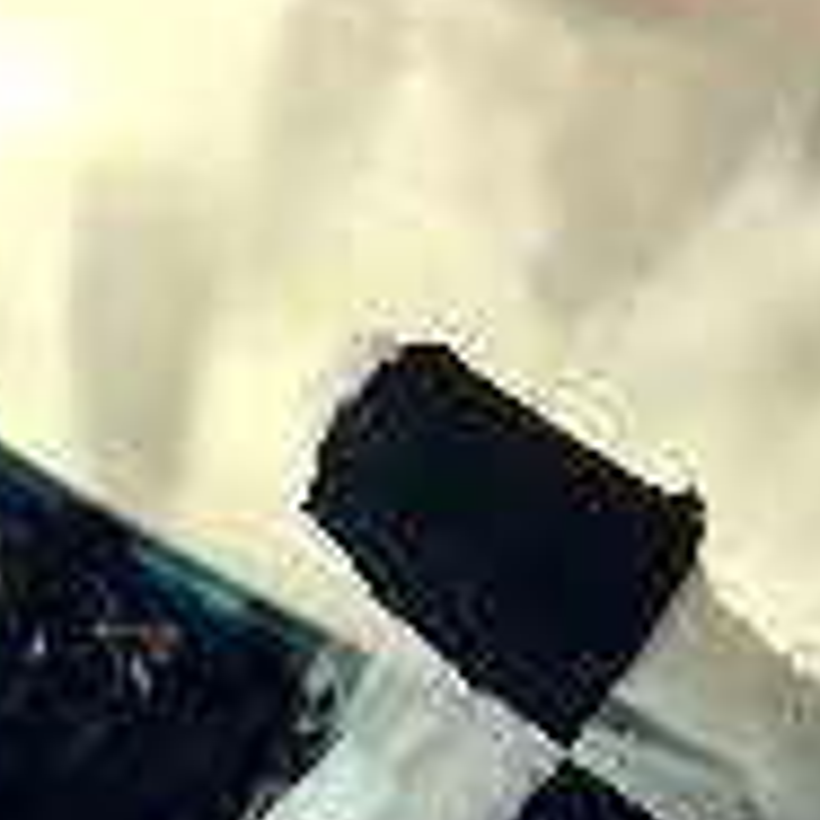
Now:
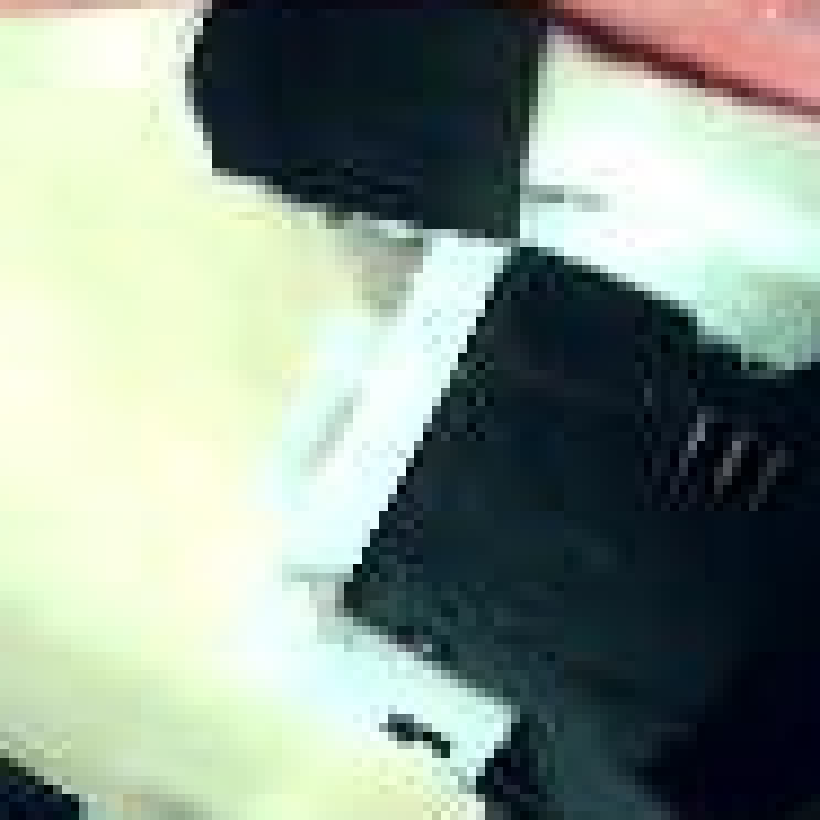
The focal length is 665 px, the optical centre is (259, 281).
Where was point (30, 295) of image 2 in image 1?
[638, 34]
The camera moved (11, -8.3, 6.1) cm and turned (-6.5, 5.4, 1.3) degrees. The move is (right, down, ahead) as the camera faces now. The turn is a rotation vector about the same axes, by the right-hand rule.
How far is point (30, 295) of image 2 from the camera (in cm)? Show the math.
Same point in image 1: (638, 34)
Lens distortion: too large to triangulate
Depth ≈ 8.7 cm
